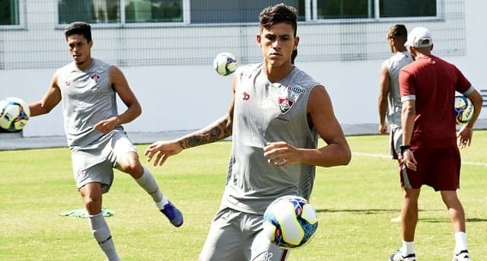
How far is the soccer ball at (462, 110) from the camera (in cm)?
1150.0
